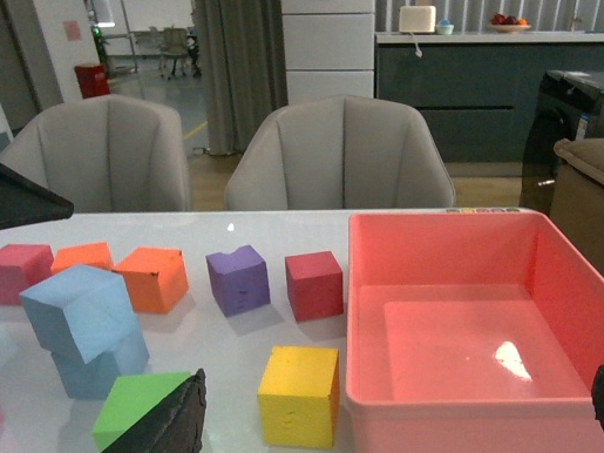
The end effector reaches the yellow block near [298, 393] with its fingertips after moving 43 mm left, 198 mm down and 200 mm forward.
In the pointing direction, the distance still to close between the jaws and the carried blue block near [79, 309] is 249 mm.
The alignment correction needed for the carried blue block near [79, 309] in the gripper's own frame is 231 mm left and 150 mm down.
